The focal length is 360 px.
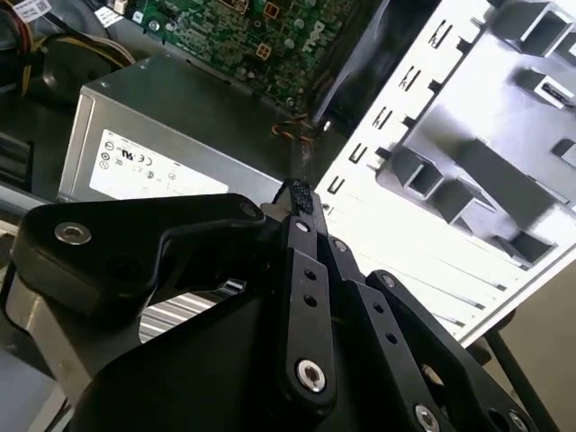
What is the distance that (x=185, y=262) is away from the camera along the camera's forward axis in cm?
9.2

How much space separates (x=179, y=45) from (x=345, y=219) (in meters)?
0.247

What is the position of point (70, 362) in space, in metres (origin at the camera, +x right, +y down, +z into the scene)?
(-0.037, 0.025, 0.061)

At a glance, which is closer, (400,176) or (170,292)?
(170,292)

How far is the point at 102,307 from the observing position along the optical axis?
0.063m

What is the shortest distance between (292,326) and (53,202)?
0.215 metres

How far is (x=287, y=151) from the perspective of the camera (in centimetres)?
26.5

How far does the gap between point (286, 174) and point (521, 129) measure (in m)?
0.269

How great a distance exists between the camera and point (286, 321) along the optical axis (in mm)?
72

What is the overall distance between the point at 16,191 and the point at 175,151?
0.335ft

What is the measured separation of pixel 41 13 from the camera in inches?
11.00

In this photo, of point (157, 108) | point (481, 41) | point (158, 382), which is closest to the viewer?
point (158, 382)

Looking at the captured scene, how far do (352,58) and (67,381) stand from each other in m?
0.178

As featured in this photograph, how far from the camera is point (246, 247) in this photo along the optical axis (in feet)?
0.354

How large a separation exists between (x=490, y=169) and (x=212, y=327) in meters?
0.328

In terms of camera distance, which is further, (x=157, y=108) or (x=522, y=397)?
(x=522, y=397)

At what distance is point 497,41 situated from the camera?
0.312m

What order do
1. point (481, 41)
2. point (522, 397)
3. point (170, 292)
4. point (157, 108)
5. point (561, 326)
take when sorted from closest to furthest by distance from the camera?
point (170, 292), point (157, 108), point (481, 41), point (522, 397), point (561, 326)

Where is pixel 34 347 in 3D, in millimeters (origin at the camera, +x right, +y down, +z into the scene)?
(-52, 27, 72)

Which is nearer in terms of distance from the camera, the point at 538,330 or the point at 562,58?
the point at 562,58

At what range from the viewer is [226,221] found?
98mm

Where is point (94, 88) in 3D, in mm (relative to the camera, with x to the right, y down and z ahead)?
(-106, -69, 194)

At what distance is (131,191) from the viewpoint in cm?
22.4
